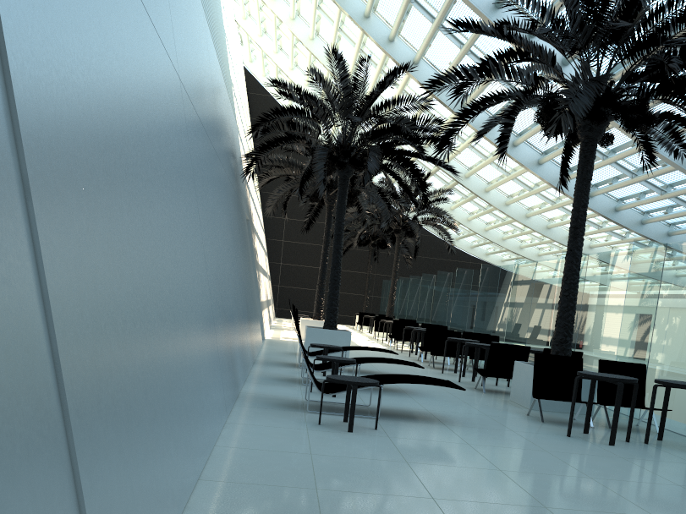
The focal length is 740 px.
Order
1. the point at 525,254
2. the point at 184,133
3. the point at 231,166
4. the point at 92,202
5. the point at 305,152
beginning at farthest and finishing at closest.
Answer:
the point at 525,254
the point at 305,152
the point at 231,166
the point at 184,133
the point at 92,202

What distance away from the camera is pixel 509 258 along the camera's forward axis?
40.3m

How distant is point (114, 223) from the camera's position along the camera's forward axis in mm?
3509

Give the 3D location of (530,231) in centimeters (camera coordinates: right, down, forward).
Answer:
(788, -104, 3154)

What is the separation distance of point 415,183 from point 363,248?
2488cm

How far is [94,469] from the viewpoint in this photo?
251cm

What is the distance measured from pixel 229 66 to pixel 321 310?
283 inches

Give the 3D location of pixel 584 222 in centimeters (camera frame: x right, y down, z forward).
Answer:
(366, -51, 1143)

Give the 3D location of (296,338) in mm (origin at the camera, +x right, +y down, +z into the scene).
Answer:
(-1444, 2514, 22833)

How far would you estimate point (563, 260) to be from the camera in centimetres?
1376

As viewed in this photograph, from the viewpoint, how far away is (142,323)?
3778 millimetres

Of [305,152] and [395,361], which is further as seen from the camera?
[305,152]

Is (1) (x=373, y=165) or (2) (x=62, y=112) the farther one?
(1) (x=373, y=165)

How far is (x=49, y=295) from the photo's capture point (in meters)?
2.37

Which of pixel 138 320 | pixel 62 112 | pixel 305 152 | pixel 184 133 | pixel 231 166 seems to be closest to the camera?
pixel 62 112

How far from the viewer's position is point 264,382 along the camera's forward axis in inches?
420

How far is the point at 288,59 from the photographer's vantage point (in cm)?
3528

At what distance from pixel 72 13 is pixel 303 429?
4664mm

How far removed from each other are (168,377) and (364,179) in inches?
442

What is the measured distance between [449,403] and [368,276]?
28117mm

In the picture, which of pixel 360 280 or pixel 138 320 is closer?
pixel 138 320

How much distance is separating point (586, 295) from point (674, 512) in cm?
869

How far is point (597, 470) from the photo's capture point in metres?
6.55
